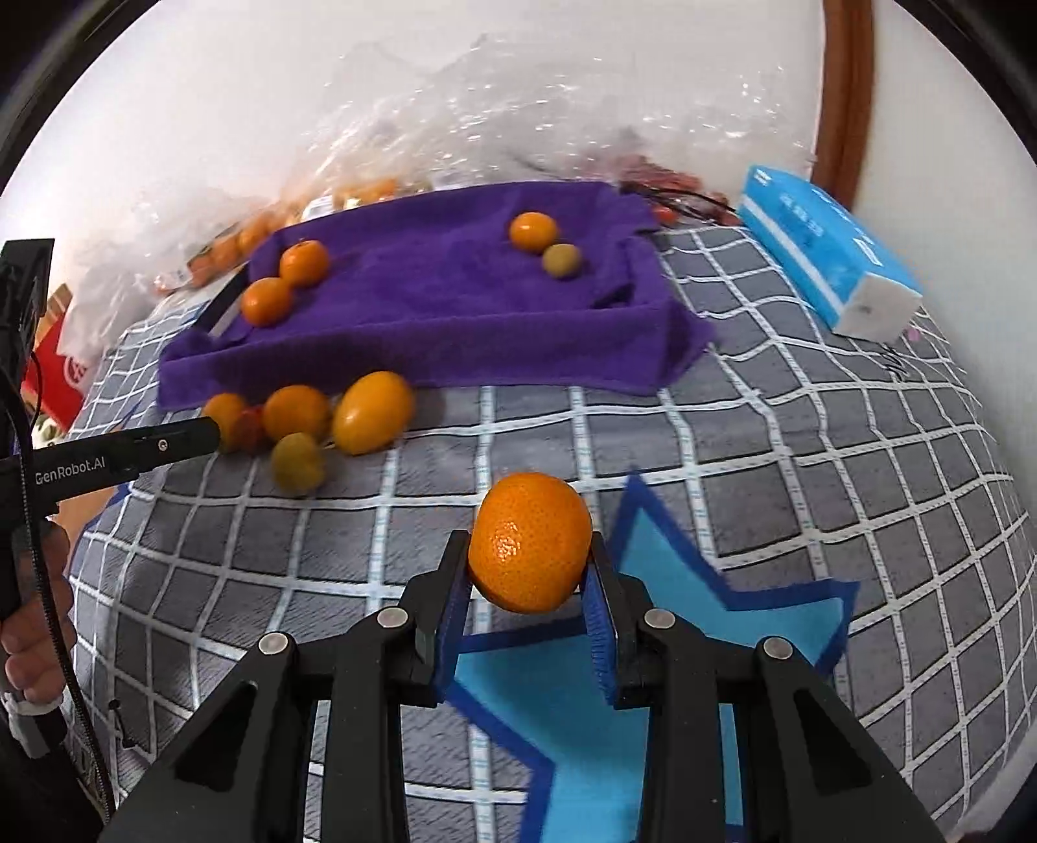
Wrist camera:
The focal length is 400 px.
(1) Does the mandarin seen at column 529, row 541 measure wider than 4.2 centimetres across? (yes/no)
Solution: no
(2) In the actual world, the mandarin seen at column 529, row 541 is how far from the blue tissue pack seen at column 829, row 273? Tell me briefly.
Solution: Estimated: 25.3 centimetres.
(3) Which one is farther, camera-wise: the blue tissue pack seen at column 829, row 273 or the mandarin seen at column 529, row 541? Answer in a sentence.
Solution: The blue tissue pack is further.
